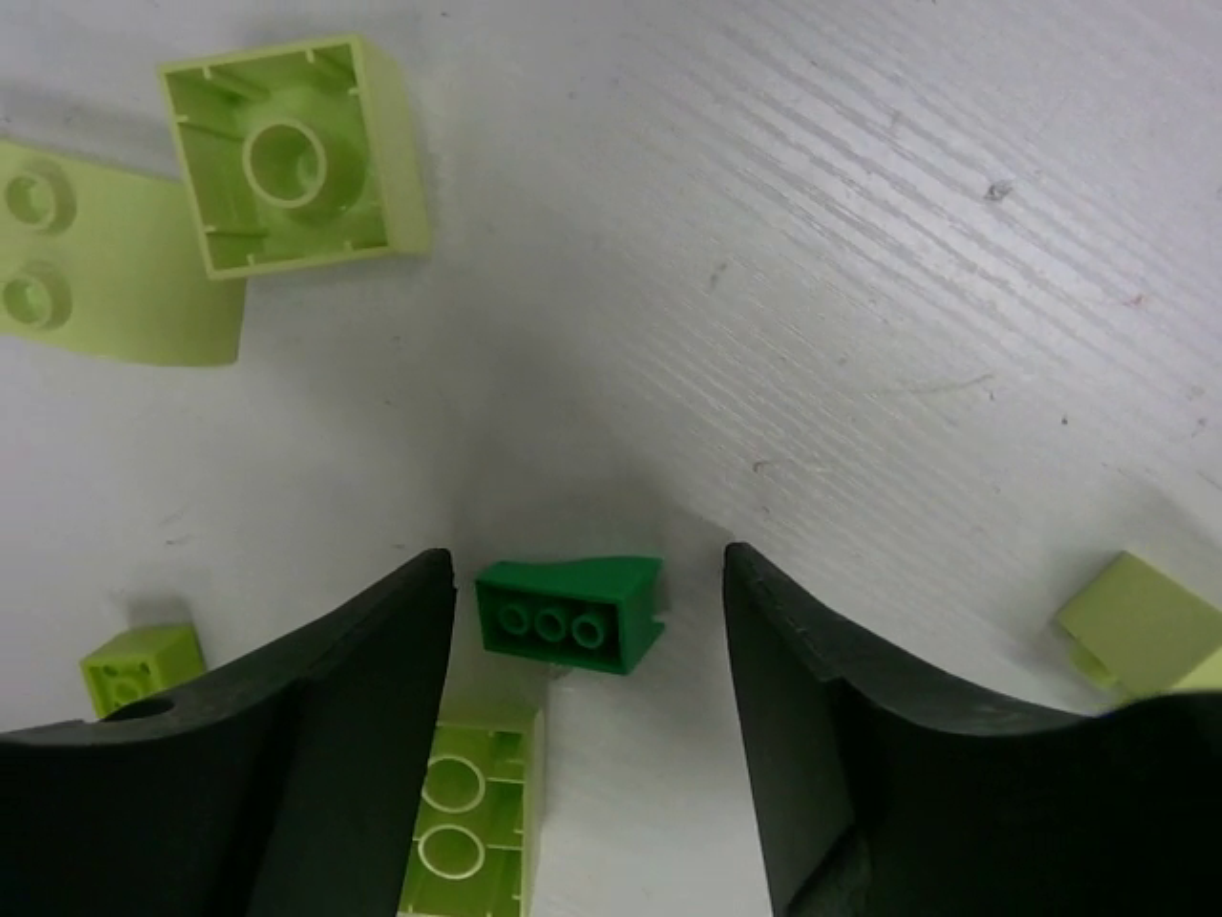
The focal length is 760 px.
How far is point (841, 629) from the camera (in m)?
0.10
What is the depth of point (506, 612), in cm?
14.2
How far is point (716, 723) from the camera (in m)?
0.16
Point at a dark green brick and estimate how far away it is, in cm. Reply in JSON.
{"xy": [573, 612], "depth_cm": 13.9}
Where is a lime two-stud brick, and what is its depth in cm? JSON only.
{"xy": [468, 822], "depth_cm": 14.7}
